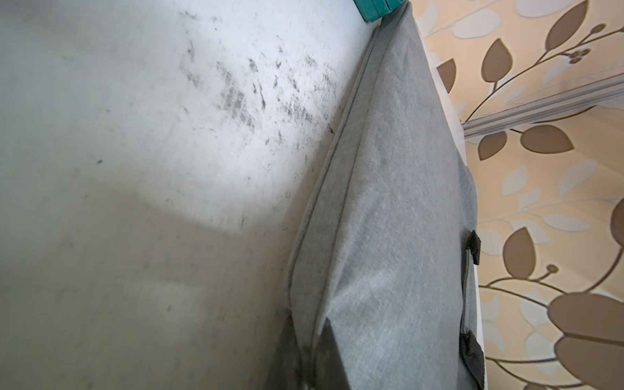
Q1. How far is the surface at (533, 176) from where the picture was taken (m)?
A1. That's 0.57m.

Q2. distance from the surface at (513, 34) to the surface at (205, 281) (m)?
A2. 0.64m or so.

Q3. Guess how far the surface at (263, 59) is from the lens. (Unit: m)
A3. The surface at (263, 59) sits about 0.14m away.

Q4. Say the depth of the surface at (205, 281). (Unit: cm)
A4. Roughly 10cm.

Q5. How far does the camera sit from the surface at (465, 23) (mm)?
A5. Its depth is about 447mm.

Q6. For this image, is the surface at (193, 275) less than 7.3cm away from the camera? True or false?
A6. False

